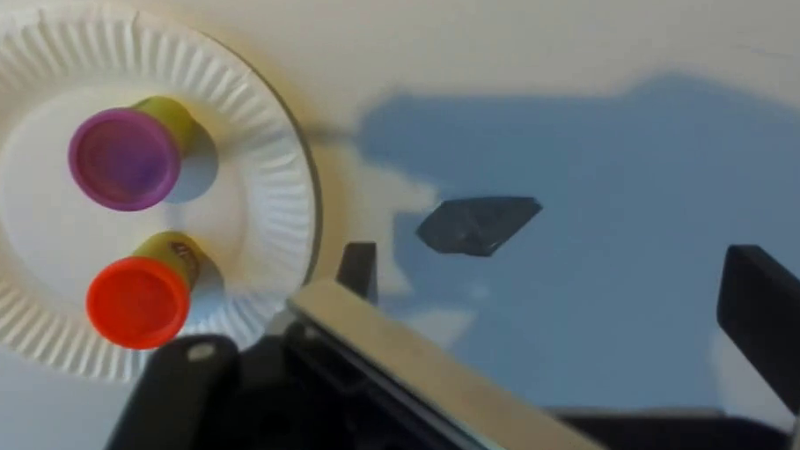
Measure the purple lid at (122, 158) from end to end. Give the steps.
Real span ≈ 4.9 cm
Endpoints: (81, 125), (167, 194)
Span in the image = √((167 − 81)² + (194 − 125)²) = 110 px
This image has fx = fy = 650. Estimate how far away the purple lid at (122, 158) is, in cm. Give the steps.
Depth = focal length × real span ÷ span in the image = 650 × 4.9 ÷ 110 = 29.0 cm
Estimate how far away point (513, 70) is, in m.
0.355
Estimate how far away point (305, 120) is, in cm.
36.0
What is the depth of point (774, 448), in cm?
8.9
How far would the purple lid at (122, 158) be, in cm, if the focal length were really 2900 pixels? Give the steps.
Depth = focal length × real span ÷ span in the image = 2900 × 4.9 ÷ 110 = 129.2 cm
